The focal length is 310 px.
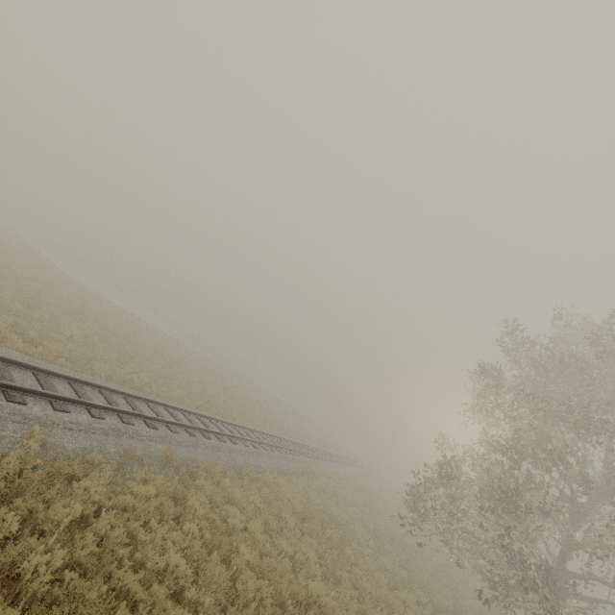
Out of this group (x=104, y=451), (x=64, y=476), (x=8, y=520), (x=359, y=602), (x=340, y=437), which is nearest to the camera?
(x=8, y=520)

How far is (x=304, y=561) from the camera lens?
980 centimetres

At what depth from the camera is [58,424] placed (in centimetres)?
776

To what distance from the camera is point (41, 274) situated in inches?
1020

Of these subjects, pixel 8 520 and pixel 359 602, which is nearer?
pixel 8 520

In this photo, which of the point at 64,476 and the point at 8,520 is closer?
the point at 8,520

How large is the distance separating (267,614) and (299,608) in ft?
6.31

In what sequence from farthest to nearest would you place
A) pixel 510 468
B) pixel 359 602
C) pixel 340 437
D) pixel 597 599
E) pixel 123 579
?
pixel 340 437 > pixel 597 599 > pixel 510 468 > pixel 359 602 > pixel 123 579

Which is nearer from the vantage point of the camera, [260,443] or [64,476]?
[64,476]

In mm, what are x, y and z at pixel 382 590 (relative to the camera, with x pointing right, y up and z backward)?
(2716, -10188, -11070)

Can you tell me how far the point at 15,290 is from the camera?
16297 mm

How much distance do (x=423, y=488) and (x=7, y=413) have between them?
17.7 m

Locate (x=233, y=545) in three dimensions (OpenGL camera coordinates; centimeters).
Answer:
(-206, -658, -851)

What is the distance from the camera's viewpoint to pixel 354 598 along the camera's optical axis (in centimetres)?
1005

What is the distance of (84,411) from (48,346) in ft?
14.5

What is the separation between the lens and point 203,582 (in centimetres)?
674

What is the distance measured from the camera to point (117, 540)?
19.8 ft

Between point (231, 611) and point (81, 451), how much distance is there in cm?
499

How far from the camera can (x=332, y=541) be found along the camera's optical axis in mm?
12492
